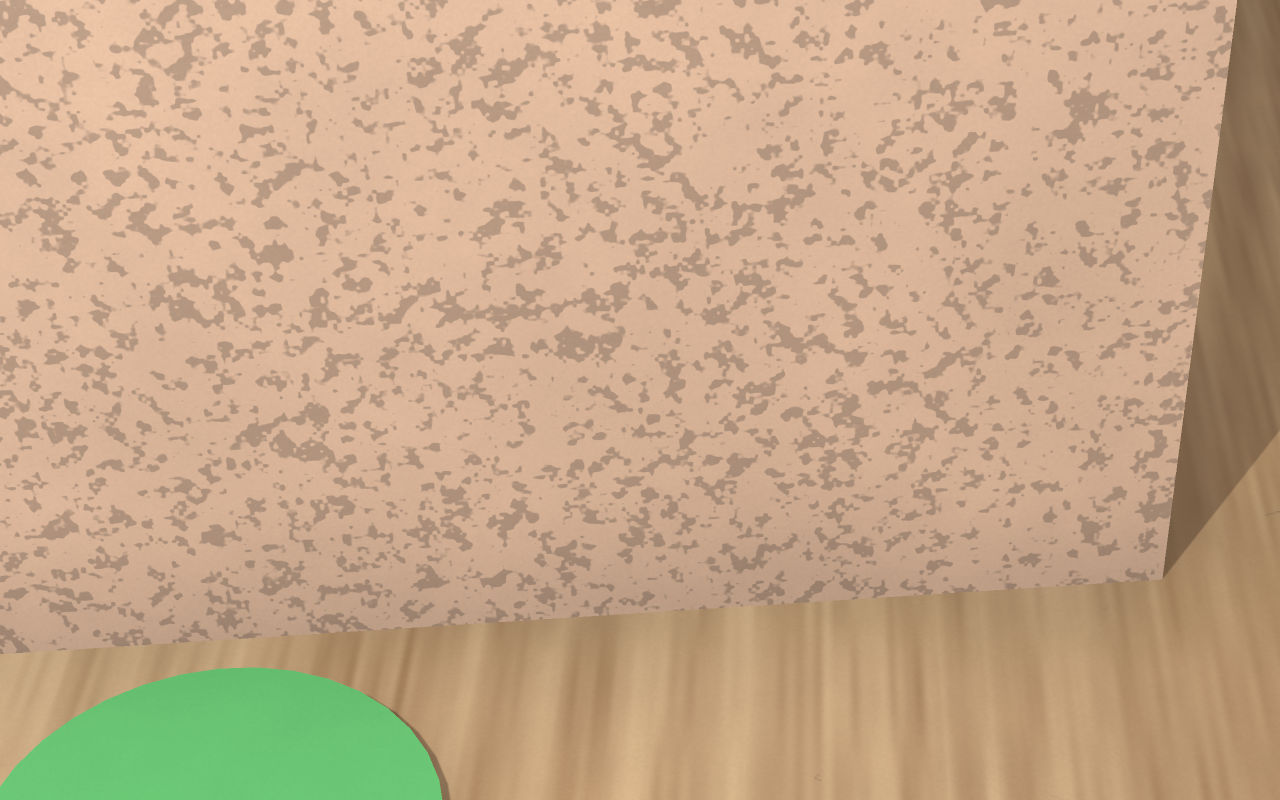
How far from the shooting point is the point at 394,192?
17.55 inches

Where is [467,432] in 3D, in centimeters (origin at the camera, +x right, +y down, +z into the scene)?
(-3.5, 0.7, 48.2)

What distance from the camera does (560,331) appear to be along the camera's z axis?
46.7 cm

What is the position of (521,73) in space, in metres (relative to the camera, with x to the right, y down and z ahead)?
(-0.022, -0.060, 0.432)

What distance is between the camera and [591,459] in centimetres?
48.8

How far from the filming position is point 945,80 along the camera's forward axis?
1.435 feet

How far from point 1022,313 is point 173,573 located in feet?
0.61

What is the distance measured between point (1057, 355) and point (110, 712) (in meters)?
0.21

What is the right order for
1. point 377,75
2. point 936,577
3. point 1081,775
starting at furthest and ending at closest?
point 936,577 > point 1081,775 > point 377,75

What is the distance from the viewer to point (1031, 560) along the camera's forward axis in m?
0.51

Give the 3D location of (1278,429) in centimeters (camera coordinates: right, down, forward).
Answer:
(15.1, 0.7, 55.6)

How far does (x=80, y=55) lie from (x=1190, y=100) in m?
0.20

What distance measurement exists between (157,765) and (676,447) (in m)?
0.12

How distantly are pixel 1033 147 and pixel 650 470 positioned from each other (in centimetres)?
10.5

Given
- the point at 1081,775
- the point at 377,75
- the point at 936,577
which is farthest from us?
the point at 936,577

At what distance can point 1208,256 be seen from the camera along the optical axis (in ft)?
2.02

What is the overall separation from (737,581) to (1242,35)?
0.29 m

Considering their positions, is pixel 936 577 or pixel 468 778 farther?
pixel 936 577

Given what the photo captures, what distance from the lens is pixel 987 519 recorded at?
50.3 centimetres

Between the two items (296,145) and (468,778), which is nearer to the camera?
(296,145)

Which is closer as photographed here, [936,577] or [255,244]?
[255,244]

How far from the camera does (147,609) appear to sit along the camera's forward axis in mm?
506

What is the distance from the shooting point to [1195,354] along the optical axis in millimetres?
581
